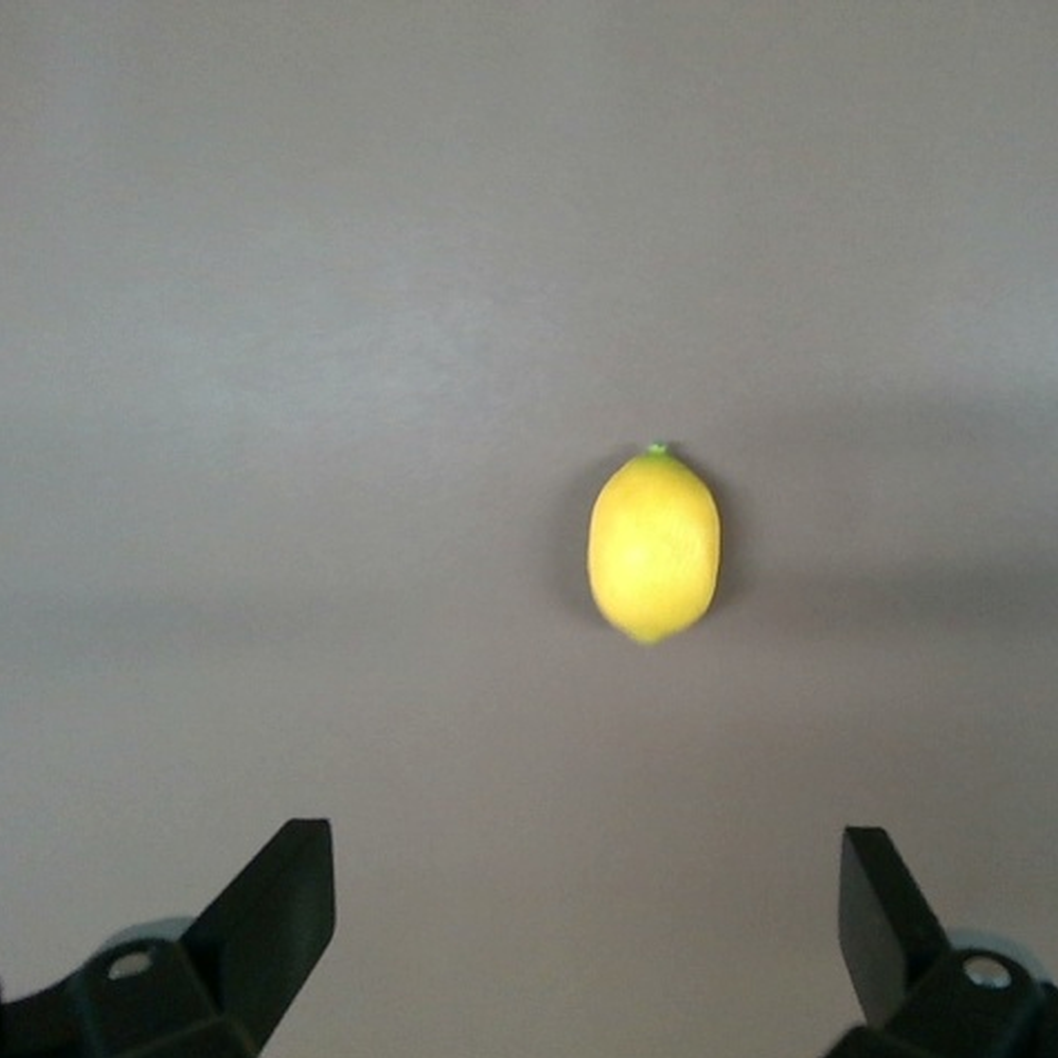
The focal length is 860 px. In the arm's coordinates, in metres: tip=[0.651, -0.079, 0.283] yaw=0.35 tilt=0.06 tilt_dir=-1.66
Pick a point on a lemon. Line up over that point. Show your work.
Lemon: at (652, 550)
Spot straight below the gripper: (632, 607)
Gap right in the picture ≈ 0.010 m
Gap up in the picture ≈ 0.027 m
Picture right, in the arm's axes = (cos(yaw), sin(yaw)) = (cos(0.35), sin(0.35)) = (0.939, 0.343)
Picture up, in the arm's axes = (-sin(yaw), cos(yaw)) = (-0.343, 0.939)
Move = gap right × picture right + gap up × picture up = 0.010 × (0.939, 0.343) + 0.027 × (-0.343, 0.939) = (0.000, 0.029) m
Goal = tip + move = (0.651, -0.079) + (0.000, 0.029) = (0.651, -0.050) m
Distance to move = √(0.000² + 0.029²) = 0.029 m
Lined up already (within 0.02 m)? 0.029 ≥ 0.02, so no
